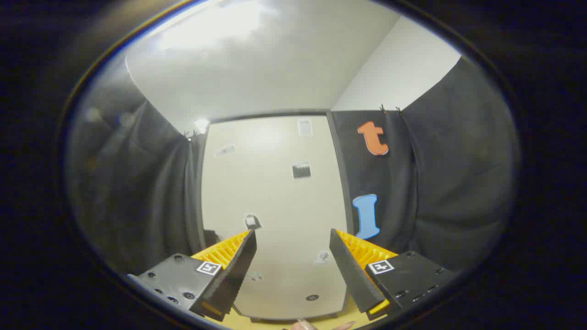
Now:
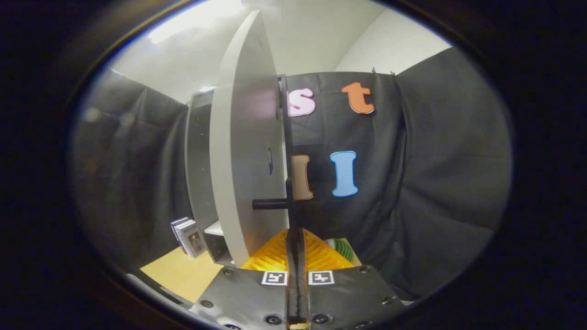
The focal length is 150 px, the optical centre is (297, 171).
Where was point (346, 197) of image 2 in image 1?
[369, 238]
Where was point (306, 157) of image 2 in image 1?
hidden
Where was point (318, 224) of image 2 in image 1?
hidden
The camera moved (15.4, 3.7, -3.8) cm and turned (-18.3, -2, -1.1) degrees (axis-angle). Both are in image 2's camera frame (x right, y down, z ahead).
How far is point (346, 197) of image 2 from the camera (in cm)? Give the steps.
In image 1: (369, 238)
Lens distortion: too large to triangulate
Depth ≈ 91.0 cm
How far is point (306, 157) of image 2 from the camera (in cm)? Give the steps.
In image 1: hidden, so can't triangulate
Depth ≈ 91.6 cm
